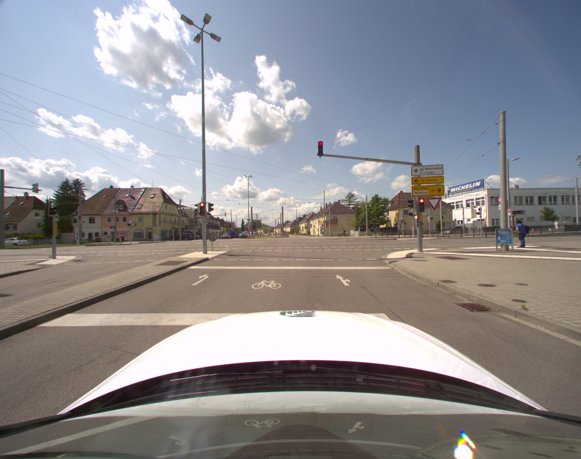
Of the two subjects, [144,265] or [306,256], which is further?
[306,256]

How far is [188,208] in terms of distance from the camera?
63.6 meters

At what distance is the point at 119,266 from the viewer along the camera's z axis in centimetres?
960

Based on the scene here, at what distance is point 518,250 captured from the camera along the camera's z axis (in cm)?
1254

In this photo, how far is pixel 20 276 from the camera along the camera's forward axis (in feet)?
27.5

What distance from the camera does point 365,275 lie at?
7.36m

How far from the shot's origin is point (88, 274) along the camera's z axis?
25.8 feet

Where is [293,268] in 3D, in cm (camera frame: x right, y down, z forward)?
(-4, 154, 842)

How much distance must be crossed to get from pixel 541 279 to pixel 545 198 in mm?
71753

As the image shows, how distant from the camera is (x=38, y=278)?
24.7 feet

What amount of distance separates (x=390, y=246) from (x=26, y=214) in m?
74.7

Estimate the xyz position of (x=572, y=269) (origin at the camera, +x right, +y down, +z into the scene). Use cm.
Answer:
(843, 124, 660)

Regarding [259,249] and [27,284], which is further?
[259,249]

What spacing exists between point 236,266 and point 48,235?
203ft

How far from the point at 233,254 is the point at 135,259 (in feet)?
17.5

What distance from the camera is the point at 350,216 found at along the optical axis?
209 ft

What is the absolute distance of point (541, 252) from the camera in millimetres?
10905

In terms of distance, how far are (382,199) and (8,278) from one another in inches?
2022

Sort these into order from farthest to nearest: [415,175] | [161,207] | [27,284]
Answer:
[161,207] → [415,175] → [27,284]

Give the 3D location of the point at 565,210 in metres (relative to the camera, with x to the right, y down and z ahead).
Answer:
(64.48, -4.20, 51.78)

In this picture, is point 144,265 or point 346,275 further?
point 144,265

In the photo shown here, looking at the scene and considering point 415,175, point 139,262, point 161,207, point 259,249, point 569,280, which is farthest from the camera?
point 161,207

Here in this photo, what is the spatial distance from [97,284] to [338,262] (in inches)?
328
